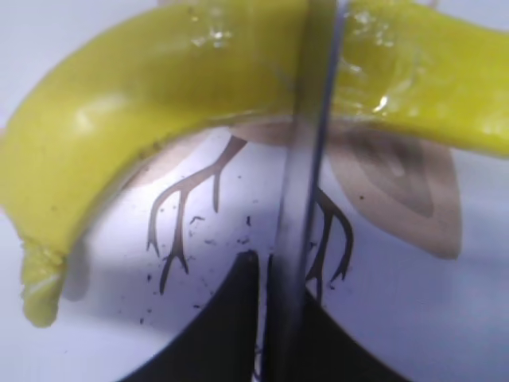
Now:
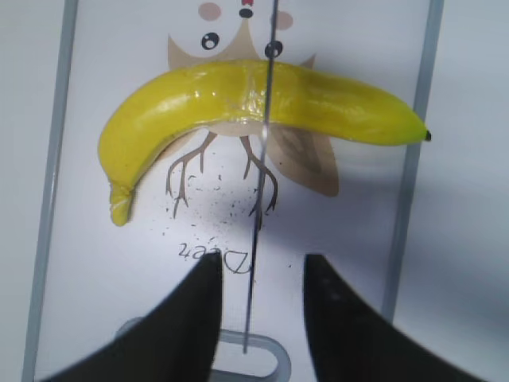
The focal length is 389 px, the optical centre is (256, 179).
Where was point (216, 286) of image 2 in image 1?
on the gripper
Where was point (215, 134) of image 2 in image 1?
[243, 140]
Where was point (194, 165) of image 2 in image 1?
[202, 197]
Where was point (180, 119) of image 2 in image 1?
[187, 117]
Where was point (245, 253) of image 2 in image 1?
hidden
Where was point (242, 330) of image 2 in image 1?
out of view
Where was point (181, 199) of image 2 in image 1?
[176, 259]
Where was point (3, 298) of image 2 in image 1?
out of view
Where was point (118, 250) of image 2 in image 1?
[57, 349]
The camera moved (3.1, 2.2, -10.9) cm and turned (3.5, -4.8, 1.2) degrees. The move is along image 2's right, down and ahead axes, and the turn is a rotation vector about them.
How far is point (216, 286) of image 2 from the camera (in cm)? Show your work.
In image 1: it moves with the camera, so can't triangulate
Estimated depth ≈ 10.5 cm
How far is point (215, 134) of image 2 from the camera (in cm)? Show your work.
In image 1: (243, 140)
Lens distortion: small
Corrected for the turn = (243, 140) rotated by (-3.5, 4.8, -1.2) degrees = (275, 164)
Parallax in x = 275 - 215 = 60 px
Pixels from centre = 275 - 256 = 19 px
Depth = (focal length * move right - pixels from centre * move ahead) / parallax = (389 * 3.1 - 19 * (-10.9)) / 60 = (1205.9 - (-207.1)) / 60 = 1413 / 60 = 23.6 cm
